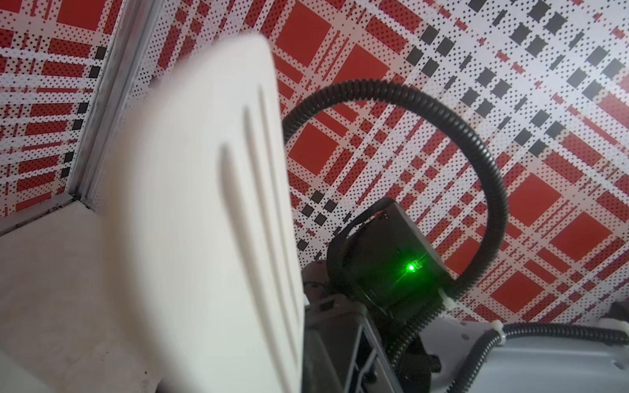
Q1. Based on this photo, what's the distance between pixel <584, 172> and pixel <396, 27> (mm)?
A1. The real-world distance between pixel <584, 172> and pixel <396, 27> is approximately 391 mm.

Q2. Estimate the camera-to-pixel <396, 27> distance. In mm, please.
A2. In this image, the depth of pixel <396, 27> is roughly 458 mm.

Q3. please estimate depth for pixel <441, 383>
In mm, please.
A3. The distance from the camera to pixel <441, 383> is 223 mm.

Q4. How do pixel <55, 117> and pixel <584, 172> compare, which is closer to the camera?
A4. Looking at pixel <55, 117> and pixel <584, 172>, what sits nearer the lens is pixel <55, 117>.

